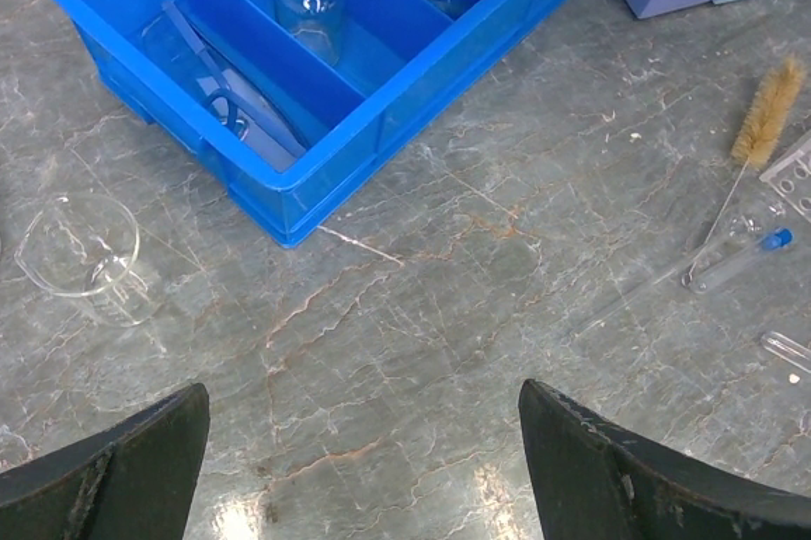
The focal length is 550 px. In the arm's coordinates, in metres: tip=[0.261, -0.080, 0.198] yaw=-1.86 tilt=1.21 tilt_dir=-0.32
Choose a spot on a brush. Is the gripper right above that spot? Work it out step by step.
Brush: at (778, 91)
Where the gripper would land: (343, 461)
Gap right in the picture ~ 0.319 m
Gap up in the picture ~ 0.266 m
Picture right, in the arm's axes = (cos(yaw), sin(yaw)) = (cos(-1.86), sin(-1.86)) = (-0.285, -0.958)
Picture up, in the arm's axes = (-sin(yaw), cos(yaw)) = (0.958, -0.285)
Move = gap right * picture right + gap up * picture up = 0.319 * (-0.285, -0.958) + 0.266 * (0.958, -0.285) = (0.164, -0.381) m
Goal = tip + move = (0.261, -0.080) + (0.164, -0.381) = (0.425, -0.461) m
Length of the move = sqrt(0.164**2 + (-0.381)**2) = 0.415 m
Lined up (within 0.02 m)? 0.415 >= 0.02, so no
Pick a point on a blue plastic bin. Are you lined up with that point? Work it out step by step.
Blue plastic bin: at (387, 101)
Where the gripper would land: (343, 461)
Gap right in the picture ~ 0.020 m
Gap up in the picture ~ 0.182 m
Picture right, in the arm's axes = (cos(yaw), sin(yaw)) = (cos(-1.86), sin(-1.86)) = (-0.285, -0.958)
Picture up, in the arm's axes = (-sin(yaw), cos(yaw)) = (0.958, -0.285)
Move = gap right * picture right + gap up * picture up = 0.020 * (-0.285, -0.958) + 0.182 * (0.958, -0.285) = (0.169, -0.071) m
Goal = tip + move = (0.261, -0.080) + (0.169, -0.071) = (0.430, -0.151) m
Length of the move = sqrt(0.169**2 + (-0.071)**2) = 0.183 m
Lined up (within 0.02 m)? 0.183 >= 0.02, so no
